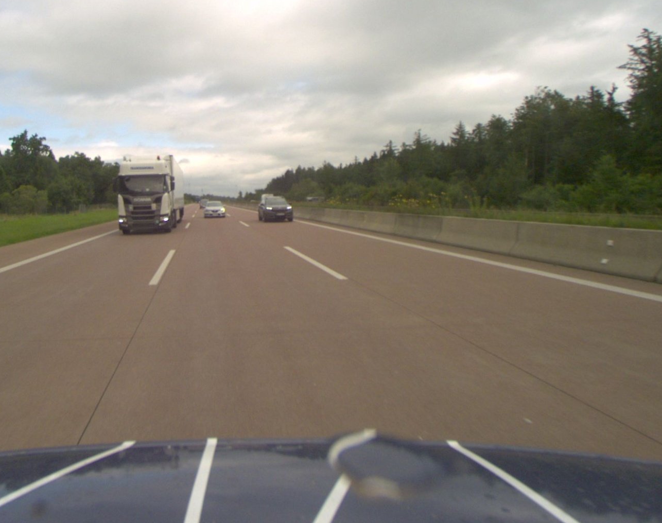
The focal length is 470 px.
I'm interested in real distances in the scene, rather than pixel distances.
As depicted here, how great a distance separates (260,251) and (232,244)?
262 centimetres

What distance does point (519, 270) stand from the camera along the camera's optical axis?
11.1 m

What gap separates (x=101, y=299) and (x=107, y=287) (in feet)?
3.07

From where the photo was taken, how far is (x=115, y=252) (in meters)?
14.2

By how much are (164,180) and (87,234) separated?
4.89 m

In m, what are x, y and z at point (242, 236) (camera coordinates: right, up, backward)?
(-4.05, 1.07, -20.08)

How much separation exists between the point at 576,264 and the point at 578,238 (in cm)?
53

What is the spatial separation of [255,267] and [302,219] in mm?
22240

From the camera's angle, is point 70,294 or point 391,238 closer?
point 70,294

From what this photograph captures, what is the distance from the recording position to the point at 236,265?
11.6 meters

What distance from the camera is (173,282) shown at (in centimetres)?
916

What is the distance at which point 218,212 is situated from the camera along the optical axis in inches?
1513

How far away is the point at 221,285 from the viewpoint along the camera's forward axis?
8.92 m

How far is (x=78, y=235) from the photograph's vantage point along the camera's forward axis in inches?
838

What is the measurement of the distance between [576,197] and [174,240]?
57194 millimetres

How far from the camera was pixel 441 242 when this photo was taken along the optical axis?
15468 millimetres

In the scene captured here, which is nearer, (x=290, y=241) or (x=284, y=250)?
(x=284, y=250)

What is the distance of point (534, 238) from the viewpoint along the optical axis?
11.9 meters

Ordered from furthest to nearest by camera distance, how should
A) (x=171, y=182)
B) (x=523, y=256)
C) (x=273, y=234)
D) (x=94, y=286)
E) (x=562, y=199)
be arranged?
(x=562, y=199) > (x=171, y=182) > (x=273, y=234) > (x=523, y=256) > (x=94, y=286)

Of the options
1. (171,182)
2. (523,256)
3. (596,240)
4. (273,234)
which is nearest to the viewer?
(596,240)

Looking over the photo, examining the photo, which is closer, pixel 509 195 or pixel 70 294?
pixel 70 294

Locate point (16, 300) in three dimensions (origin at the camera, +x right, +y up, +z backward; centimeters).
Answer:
(-539, -75, -710)

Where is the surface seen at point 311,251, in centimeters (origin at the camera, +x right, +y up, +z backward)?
(-77, 31, -1433)
